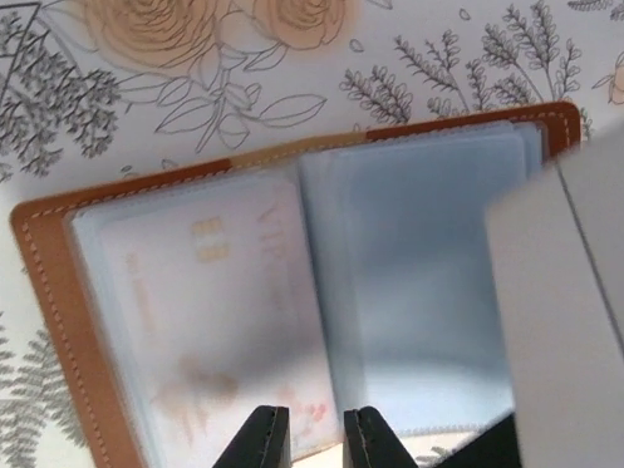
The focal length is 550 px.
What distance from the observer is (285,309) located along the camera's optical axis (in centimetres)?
16.3

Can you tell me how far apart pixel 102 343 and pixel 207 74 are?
81mm

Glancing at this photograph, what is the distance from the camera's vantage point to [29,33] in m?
0.138

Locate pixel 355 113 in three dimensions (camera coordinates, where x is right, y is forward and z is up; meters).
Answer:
(0.013, 0.167, 0.037)

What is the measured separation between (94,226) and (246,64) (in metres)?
0.062

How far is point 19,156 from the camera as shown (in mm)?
143

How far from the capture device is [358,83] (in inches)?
6.53

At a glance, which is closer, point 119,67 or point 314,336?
point 119,67

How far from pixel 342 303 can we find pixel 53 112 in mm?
97

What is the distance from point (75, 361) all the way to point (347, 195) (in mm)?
92

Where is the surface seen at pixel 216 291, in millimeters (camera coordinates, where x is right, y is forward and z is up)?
(-27, 154, -16)

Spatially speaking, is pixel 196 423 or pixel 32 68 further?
pixel 196 423

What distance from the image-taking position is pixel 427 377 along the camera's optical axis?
166 millimetres

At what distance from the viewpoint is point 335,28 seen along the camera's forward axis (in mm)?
160

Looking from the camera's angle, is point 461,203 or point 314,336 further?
point 314,336

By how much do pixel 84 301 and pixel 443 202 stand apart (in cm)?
10.2

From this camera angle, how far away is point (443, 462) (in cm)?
11.2

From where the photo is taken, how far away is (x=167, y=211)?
144mm

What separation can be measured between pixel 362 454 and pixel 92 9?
0.421 feet

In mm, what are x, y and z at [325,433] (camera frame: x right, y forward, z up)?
(5, 178, -66)

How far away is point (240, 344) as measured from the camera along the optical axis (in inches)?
6.34
